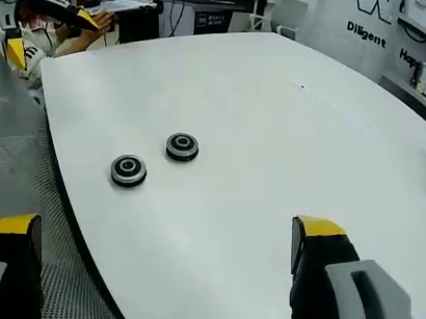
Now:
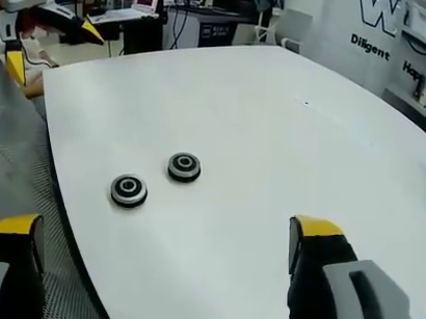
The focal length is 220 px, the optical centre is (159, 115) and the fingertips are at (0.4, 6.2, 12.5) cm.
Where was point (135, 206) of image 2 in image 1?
[134, 185]
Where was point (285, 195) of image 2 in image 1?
[282, 182]
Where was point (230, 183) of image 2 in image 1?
[227, 163]
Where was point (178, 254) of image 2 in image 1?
[178, 232]
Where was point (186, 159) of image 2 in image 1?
[184, 139]
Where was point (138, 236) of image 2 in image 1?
[138, 217]
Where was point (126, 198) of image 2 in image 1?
[125, 178]
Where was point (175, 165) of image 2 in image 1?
[173, 145]
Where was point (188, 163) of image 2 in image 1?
[186, 143]
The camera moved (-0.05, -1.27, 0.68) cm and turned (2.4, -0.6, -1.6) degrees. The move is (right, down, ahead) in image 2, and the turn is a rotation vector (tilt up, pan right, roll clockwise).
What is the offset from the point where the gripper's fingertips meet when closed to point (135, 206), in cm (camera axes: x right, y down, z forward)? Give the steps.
In image 1: (134, 185)
Lens distortion: too large to triangulate
Depth ≈ 24.0 cm
Right of the camera ≈ -2.8 cm
Down from the camera ≈ 10.6 cm
Offset = (right, down, depth) - fingertips = (-2.8, 10.6, 24.0) - (0.4, 6.2, 12.5) = (-3.2, 4.4, 11.5) cm
Would closing now pinch that exact spot? no
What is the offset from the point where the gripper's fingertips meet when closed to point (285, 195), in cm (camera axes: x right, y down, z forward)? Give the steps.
In image 1: (282, 182)
Lens distortion: too large to triangulate
Depth ≈ 25.5 cm
Right of the camera ≈ 17.4 cm
Down from the camera ≈ 11.1 cm
Offset = (right, down, depth) - fingertips = (17.4, 11.1, 25.5) - (0.4, 6.2, 12.5) = (17.0, 4.9, 13.0) cm
Would closing now pinch that exact spot? no
